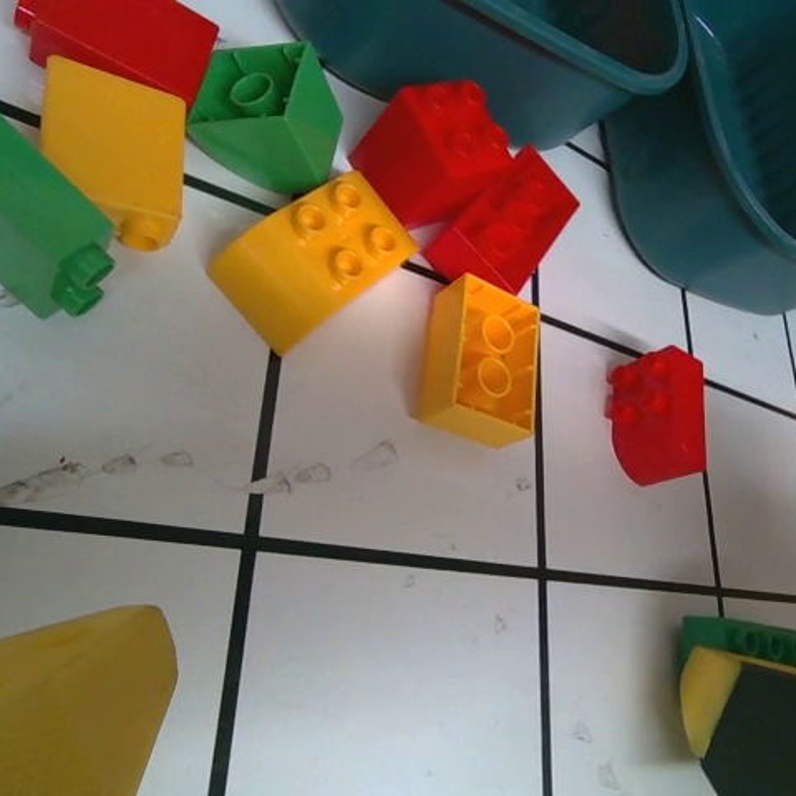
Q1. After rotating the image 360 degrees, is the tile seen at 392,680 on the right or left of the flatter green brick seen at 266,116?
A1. right

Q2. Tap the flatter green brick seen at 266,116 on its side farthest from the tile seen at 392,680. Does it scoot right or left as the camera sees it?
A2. right

